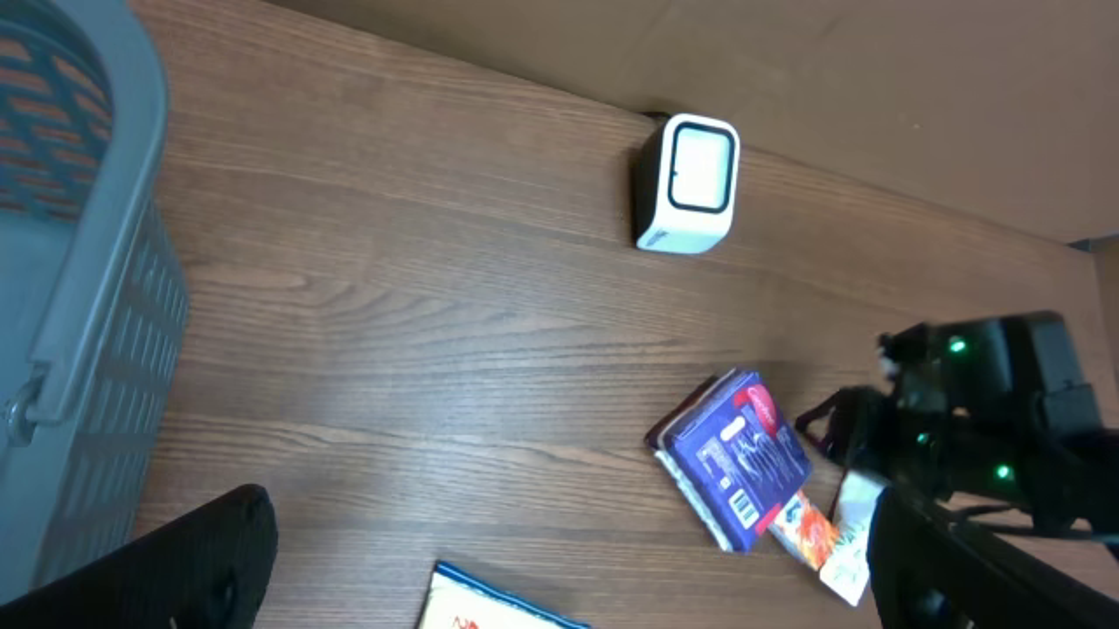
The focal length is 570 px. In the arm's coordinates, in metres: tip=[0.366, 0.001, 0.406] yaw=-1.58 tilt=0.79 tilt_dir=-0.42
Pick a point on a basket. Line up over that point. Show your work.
Basket: pixel (91, 271)
Spot straight below the gripper: (372, 470)
Offset right in the picture ≈ -0.122 m
Offset up in the picture ≈ 0.073 m
Picture right, in the arm's axes = (cos(yaw), sin(yaw)) = (cos(-1.58), sin(-1.58)) = (-0.009, -1.000)
Picture up, in the arm's axes = (-sin(yaw), cos(yaw)) = (1.000, -0.009)
Move = offset right · picture right + offset up · picture up = -0.122 · (-0.009, -1.000) + 0.073 · (1.000, -0.009) = (0.074, 0.121) m
Goal = tip + move = (0.366, 0.001) + (0.074, 0.121) = (0.440, 0.122) m
Length of the move = √(0.074² + 0.121²) = 0.142 m
Lined up before the move (within 0.02 m)? 0.142 ≥ 0.02, so no
